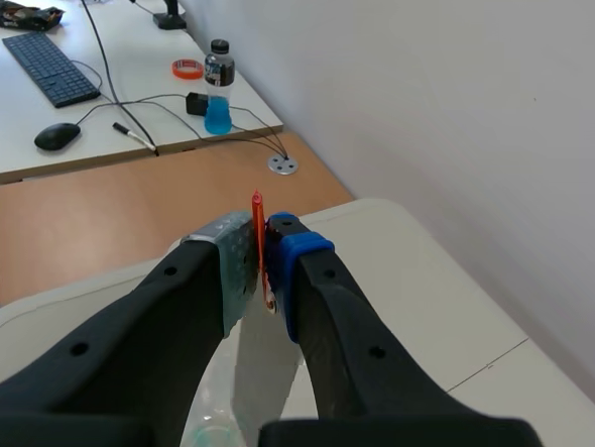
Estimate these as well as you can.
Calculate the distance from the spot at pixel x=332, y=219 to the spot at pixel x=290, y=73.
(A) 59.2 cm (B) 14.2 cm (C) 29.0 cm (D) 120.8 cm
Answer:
A
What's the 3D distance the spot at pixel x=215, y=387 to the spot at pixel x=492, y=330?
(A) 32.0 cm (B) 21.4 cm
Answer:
A
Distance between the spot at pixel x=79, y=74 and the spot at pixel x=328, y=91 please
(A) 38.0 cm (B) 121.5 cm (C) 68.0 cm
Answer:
C
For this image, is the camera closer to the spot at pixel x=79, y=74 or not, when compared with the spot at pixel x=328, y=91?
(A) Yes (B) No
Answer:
B
